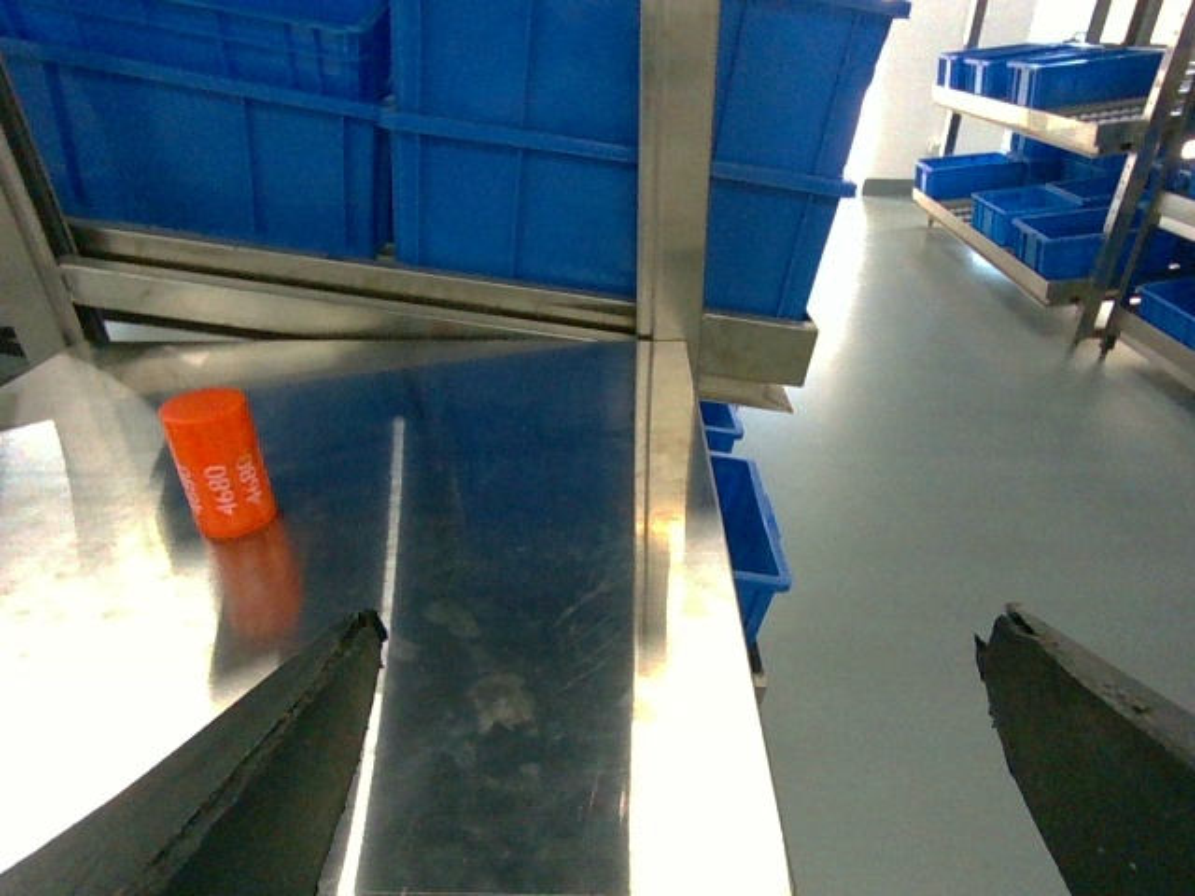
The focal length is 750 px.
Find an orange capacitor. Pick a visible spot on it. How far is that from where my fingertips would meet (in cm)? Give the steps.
Where the fingertips would meet: pixel (675, 634), depth: about 10.1 cm
Orange capacitor: pixel (215, 465), depth: about 44.2 cm
Ahead = object depth - fingertip depth = 44.2 - 10.1 = 34.1 cm
Right of the fingertips: about -24.1 cm
Down from the fingertips: about -2.2 cm
Straight-line distance = sqrt(ahead^2 + right^2 + down^2) = sqrt(34.1^2 + (-24.1)^2 + (-2.2)^2) = 41.8 cm
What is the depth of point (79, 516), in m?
0.487
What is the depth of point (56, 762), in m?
0.326
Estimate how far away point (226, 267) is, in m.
0.777
